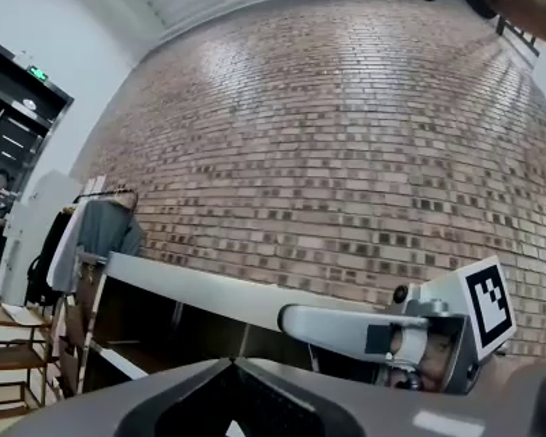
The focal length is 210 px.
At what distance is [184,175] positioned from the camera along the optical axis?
4.388 ft

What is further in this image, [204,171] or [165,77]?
[165,77]

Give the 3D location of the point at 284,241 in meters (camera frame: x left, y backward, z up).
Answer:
(-0.055, -0.966, -0.103)

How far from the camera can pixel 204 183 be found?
125.2cm

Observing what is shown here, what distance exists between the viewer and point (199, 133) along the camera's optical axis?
1.488 m

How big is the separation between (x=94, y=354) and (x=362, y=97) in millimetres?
1840

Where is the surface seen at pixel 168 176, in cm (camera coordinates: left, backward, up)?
(74.0, -138.7, 32.9)

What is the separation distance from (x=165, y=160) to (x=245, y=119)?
0.675 metres

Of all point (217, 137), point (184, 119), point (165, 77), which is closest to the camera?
point (217, 137)

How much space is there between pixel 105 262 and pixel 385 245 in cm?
107.9

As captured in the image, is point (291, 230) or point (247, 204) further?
point (247, 204)

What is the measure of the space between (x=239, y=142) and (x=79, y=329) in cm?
130.2

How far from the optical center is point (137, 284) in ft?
1.493

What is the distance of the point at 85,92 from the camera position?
2.387m

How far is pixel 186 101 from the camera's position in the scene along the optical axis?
1.781 m

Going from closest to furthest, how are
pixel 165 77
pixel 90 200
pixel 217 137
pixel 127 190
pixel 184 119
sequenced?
pixel 90 200, pixel 127 190, pixel 217 137, pixel 184 119, pixel 165 77

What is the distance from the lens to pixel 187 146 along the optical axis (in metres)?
1.464

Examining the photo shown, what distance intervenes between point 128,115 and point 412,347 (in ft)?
10.257

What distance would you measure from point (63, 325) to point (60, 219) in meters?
0.878

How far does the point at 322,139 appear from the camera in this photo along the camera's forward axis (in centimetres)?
116.3

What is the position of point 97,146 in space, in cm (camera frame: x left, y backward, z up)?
(226.7, -216.4, 110.3)

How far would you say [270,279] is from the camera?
2.958ft
